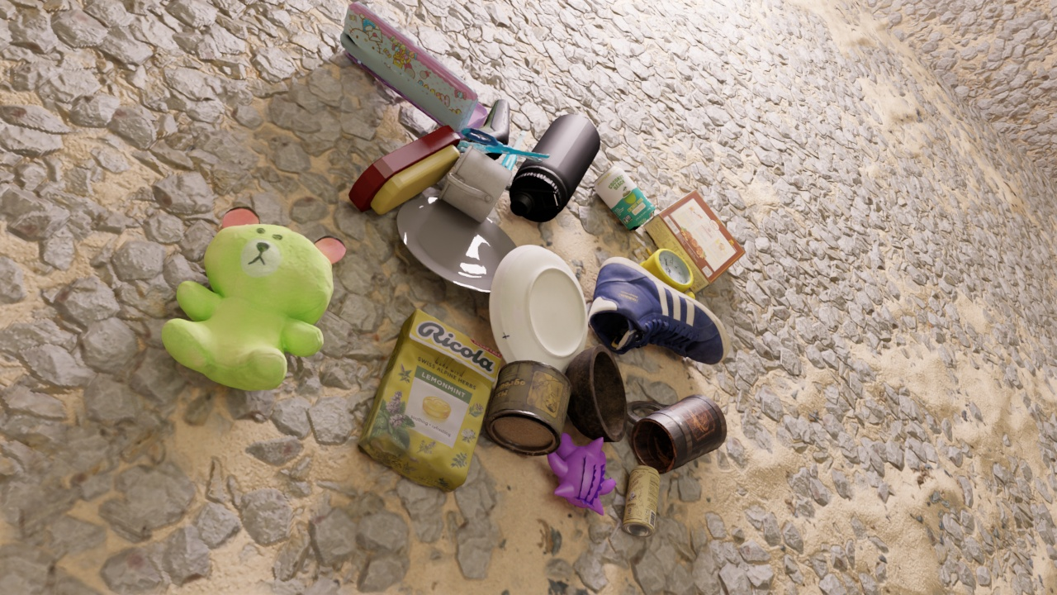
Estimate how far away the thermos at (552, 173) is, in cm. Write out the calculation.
Opposite edges: (588, 118), (522, 217)
Physical size parallel to the image plane ≈ 17.4 cm
Size in pixels = √((588 − 522)² + (217 − 118)²) = 119 px
Focal length ≈ 760 px
Depth = focal length × physical size / size in pixels = 760 × 17.4 / 119 = 111.1 cm
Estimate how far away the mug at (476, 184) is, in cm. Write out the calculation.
Opposite edges: (491, 158), (458, 209)
Physical size parallel to the image plane ≈ 8.0 cm
Size in pixels = √((491 − 458)² + (209 − 158)²) = 61 px
Depth = focal length × physical size / size in pixels = 760 × 8.0 / 61 = 99.7 cm
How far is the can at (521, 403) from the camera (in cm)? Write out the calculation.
Opposite edges: (538, 362), (516, 453)
Physical size parallel to the image plane ≈ 10.8 cm
Size in pixels = √((538 − 516)² + (453 − 362)²) = 94 px
Depth = focal length × physical size / size in pixels = 760 × 10.8 / 94 = 87.3 cm
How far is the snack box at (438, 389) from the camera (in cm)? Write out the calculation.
Opposite edges: (458, 331), (403, 477)
Physical size parallel to the image plane ≈ 17.2 cm
Size in pixels = √((458 − 403)² + (477 − 331)²) = 156 px
Depth = focal length × physical size / size in pixels = 760 × 17.2 / 156 = 83.8 cm
